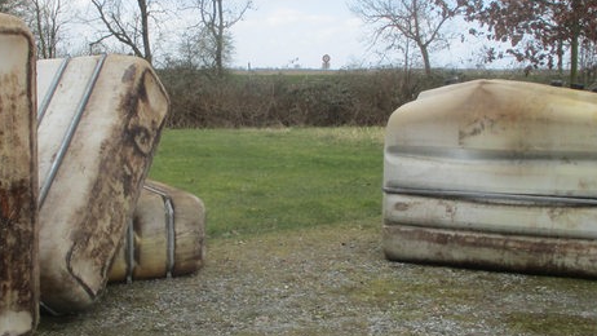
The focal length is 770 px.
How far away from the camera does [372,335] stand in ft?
13.2

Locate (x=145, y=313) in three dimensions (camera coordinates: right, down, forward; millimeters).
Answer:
(-874, 830, 4377)

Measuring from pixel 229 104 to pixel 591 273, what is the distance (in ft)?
71.4

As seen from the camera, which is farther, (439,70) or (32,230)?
(439,70)

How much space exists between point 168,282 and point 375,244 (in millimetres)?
2012

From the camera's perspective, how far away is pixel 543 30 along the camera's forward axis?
12.6 meters

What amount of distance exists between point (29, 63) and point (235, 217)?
434 cm

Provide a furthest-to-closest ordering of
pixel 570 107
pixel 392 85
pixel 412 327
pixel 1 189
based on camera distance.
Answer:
pixel 392 85 > pixel 570 107 > pixel 412 327 > pixel 1 189

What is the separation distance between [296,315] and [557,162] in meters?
2.06

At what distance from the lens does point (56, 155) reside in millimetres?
4261

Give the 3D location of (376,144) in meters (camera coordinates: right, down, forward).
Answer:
(1.75, -0.54, 17.44)

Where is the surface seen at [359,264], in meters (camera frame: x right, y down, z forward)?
(0.45, 0.71, 5.71)

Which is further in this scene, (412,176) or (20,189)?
(412,176)

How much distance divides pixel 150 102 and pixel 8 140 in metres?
1.38

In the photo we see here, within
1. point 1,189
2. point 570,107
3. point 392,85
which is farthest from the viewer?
point 392,85

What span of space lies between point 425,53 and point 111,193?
28.9 meters

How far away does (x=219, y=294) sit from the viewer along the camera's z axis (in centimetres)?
481

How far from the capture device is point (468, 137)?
5.40 metres

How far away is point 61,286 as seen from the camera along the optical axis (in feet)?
12.8

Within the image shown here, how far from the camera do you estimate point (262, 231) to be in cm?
702

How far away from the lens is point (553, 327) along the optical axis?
13.8 feet

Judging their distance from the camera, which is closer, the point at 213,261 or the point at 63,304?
the point at 63,304

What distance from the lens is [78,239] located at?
3988 mm
